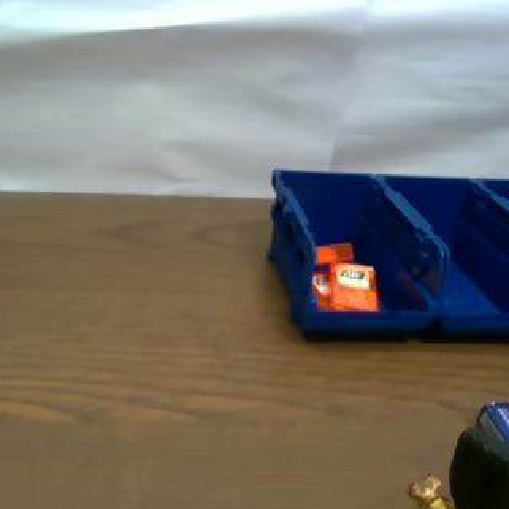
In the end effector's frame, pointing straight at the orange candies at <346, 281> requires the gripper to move down.
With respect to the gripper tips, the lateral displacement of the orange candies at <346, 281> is 4.0 inches right.
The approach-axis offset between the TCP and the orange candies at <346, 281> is 11.8 inches.
